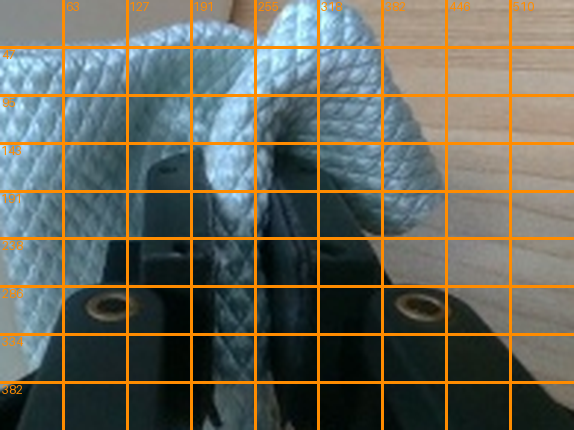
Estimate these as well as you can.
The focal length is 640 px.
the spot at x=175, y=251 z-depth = 0.076 metres
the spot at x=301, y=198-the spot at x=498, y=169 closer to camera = the spot at x=301, y=198
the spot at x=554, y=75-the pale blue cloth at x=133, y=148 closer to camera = the pale blue cloth at x=133, y=148
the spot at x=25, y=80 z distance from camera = 0.084 metres
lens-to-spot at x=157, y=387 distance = 0.060 metres
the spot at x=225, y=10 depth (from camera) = 0.217 metres
